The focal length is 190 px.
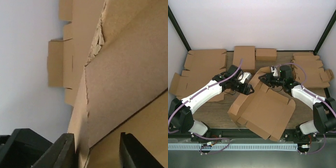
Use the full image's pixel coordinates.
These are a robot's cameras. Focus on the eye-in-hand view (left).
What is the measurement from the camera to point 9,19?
677 millimetres

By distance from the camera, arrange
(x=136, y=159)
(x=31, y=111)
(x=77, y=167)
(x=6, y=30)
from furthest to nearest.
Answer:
(x=31, y=111) > (x=6, y=30) > (x=77, y=167) > (x=136, y=159)

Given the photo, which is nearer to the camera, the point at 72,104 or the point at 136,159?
the point at 136,159

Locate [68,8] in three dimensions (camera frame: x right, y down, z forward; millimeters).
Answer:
(-54, -273, 679)

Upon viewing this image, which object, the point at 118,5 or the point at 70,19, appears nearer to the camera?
the point at 118,5

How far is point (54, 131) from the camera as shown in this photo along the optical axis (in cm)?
78.5

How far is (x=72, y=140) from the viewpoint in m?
0.088

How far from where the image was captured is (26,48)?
0.710m

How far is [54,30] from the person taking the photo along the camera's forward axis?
74.1 centimetres

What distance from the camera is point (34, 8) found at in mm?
704

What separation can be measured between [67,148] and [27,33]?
691mm

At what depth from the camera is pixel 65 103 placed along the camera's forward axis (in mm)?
788

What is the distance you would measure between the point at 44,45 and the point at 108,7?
666 millimetres

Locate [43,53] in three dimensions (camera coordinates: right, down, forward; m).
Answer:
(-0.155, -0.118, 0.735)

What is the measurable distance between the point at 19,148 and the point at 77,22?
1.690ft

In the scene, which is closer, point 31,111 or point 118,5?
point 118,5

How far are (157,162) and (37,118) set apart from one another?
72.8 cm

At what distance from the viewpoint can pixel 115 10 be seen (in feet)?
0.320

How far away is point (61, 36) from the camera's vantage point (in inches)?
29.67

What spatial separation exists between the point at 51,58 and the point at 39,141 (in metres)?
0.563

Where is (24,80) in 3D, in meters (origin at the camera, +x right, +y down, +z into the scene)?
(-0.223, -0.011, 0.721)

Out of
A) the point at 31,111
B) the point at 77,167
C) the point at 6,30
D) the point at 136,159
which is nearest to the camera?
the point at 136,159
